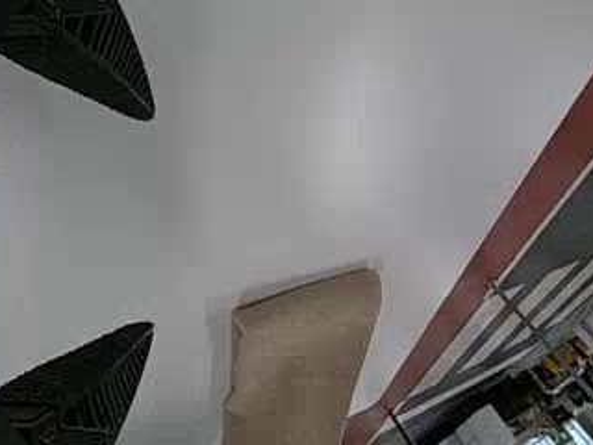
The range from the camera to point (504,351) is five hundred ninety-four centimetres.
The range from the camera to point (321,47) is twenty-five centimetres.
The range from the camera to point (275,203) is thirty-three centimetres.
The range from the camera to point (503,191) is forty-nine centimetres.
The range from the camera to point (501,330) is four hundred ninety-one centimetres.
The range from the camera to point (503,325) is four hundred seventy-four centimetres.
